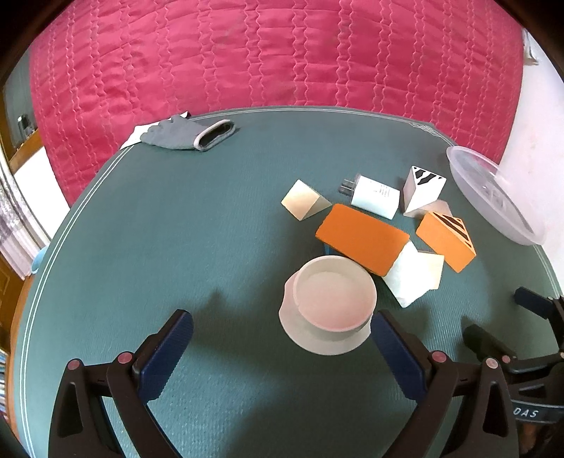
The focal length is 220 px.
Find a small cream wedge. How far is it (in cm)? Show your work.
Pixel: (304, 198)
Edges: (288, 191), (316, 213)
Size in the image = sqrt((316 - 288)**2 + (213 - 191)**2) = 36 px
Real size ~ 3.2 cm
Distance from the camera = focal length * real size / size in the image = 220 * 3.2 / 36 = 19.6 cm
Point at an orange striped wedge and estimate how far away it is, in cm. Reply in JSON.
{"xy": [446, 240], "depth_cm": 14.8}
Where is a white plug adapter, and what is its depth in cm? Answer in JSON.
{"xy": [373, 196], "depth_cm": 17.6}
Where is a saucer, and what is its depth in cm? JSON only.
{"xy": [324, 343], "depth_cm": 11.6}
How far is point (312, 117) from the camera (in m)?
0.360
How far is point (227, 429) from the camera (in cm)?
8.7
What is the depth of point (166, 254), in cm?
16.4
